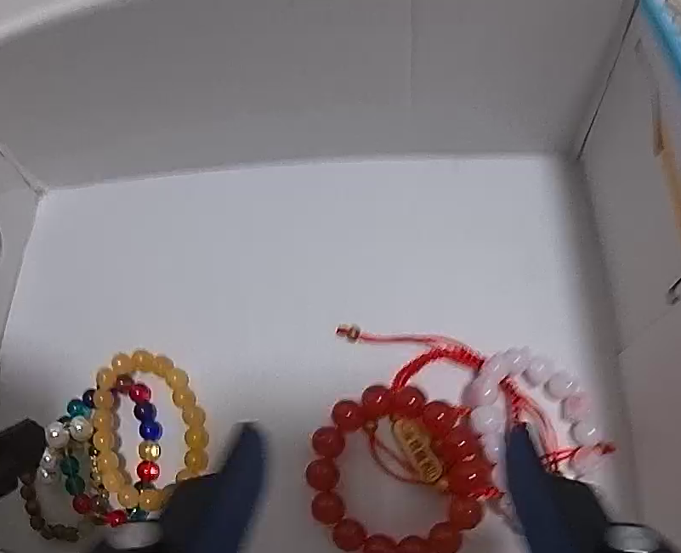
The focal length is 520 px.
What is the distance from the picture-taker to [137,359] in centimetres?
23.1

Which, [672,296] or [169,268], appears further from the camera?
[169,268]

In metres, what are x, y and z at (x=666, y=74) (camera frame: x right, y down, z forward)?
(0.115, -0.076, 0.153)

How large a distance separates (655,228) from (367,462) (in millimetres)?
151

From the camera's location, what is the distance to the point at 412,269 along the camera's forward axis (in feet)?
0.804

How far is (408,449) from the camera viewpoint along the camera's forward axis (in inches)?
8.00

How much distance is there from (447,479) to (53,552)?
19.5 centimetres

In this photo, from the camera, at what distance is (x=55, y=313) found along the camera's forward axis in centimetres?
26.0

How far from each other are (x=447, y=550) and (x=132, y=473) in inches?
5.68

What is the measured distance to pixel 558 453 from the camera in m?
0.200

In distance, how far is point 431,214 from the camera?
258mm

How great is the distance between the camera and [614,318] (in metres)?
0.221

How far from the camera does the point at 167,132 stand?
0.850ft

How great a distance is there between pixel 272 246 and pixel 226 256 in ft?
0.079

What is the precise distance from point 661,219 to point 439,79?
116 mm

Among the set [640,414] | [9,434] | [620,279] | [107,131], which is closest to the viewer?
[9,434]

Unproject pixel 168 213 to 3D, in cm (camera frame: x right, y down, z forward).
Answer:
(-9.5, -3.5, 27.7)

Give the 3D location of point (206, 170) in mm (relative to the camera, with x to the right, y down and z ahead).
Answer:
(-76, -60, 286)

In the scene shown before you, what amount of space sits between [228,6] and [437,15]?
0.279 feet

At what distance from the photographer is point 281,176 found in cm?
27.8

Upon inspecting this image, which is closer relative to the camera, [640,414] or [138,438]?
[640,414]

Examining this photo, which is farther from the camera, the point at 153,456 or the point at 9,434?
the point at 153,456

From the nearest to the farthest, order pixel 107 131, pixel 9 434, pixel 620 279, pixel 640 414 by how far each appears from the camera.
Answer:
pixel 9 434 < pixel 640 414 < pixel 620 279 < pixel 107 131
